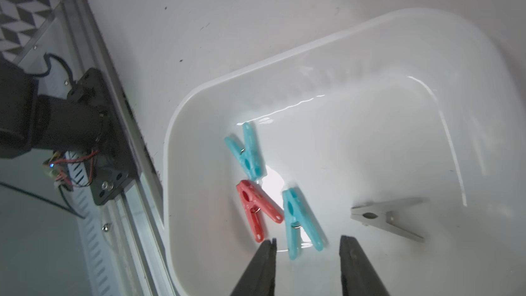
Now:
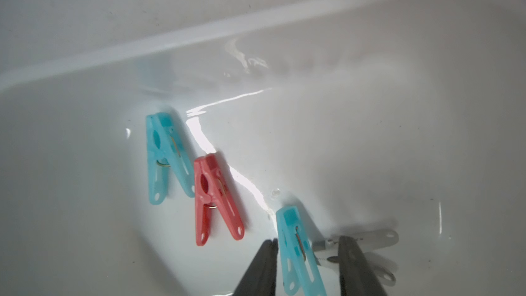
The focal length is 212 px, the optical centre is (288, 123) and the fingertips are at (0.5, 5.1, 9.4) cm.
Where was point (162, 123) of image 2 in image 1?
[244, 134]
